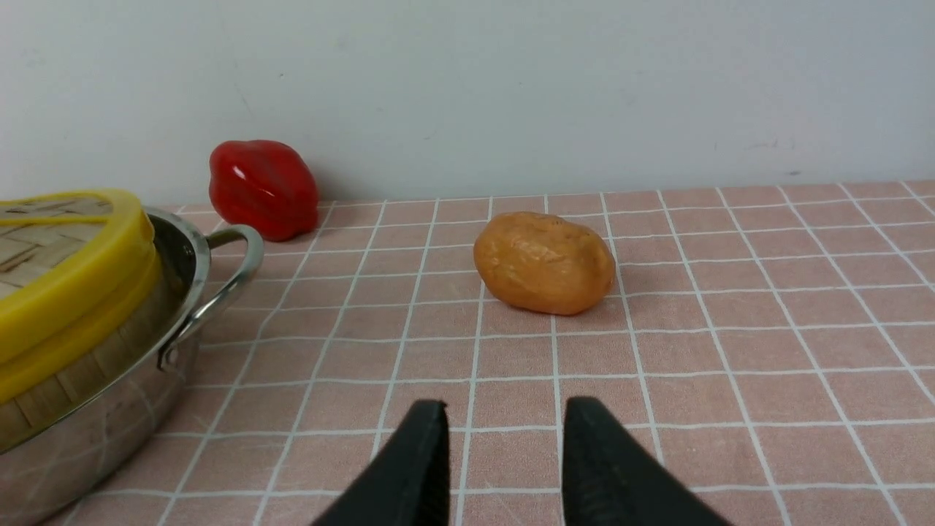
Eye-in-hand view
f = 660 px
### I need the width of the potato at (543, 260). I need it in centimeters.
6.0 cm

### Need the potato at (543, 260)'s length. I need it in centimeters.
8.9 cm

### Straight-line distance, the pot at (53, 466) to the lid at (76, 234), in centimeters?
12.1 cm

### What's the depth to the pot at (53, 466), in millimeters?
284 mm

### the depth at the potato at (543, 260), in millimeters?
390 mm

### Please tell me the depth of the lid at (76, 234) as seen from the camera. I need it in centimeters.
34.3 cm

